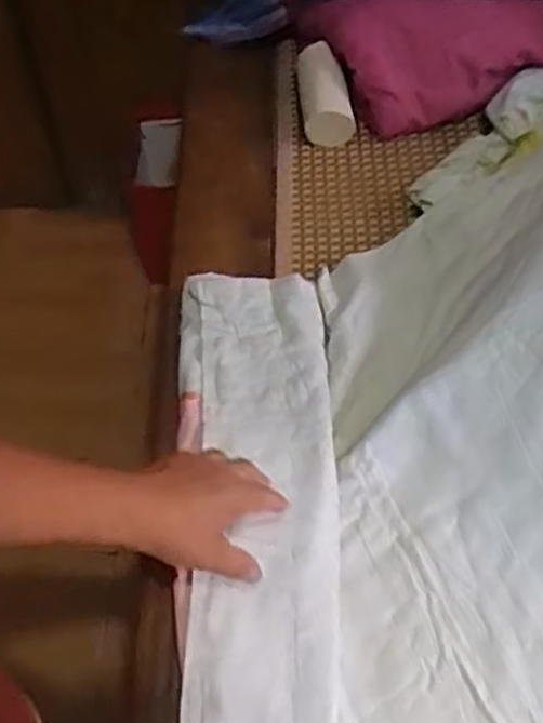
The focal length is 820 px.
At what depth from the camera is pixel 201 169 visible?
0.916m

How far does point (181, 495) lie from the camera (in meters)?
0.538

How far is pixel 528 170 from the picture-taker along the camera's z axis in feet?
2.793

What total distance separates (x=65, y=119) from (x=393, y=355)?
1.105 m

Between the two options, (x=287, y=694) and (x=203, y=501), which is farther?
(x=287, y=694)

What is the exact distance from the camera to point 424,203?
87.5cm

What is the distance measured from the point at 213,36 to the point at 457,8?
307 millimetres

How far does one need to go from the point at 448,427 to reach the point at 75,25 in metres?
1.097

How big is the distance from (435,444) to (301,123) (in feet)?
1.401

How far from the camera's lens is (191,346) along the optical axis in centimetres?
77.8

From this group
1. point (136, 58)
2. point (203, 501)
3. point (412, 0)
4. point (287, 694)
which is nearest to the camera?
point (203, 501)

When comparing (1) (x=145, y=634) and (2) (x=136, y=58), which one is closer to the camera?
(1) (x=145, y=634)

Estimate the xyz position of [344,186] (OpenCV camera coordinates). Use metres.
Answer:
(0.082, -0.204, 0.943)

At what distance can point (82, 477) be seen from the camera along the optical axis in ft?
1.562

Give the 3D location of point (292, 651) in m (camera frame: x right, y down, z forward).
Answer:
(0.014, 0.219, 0.643)

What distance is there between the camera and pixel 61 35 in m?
1.447

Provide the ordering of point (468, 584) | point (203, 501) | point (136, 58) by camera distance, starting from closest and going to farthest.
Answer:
1. point (203, 501)
2. point (468, 584)
3. point (136, 58)

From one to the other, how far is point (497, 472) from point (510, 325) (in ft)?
0.411

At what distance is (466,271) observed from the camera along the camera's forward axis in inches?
31.74

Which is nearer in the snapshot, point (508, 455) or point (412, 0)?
point (508, 455)

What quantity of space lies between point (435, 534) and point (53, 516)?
0.364m

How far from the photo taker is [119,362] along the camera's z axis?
1.603 metres

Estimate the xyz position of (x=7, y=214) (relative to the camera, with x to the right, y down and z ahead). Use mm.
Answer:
(-559, -312, 1665)
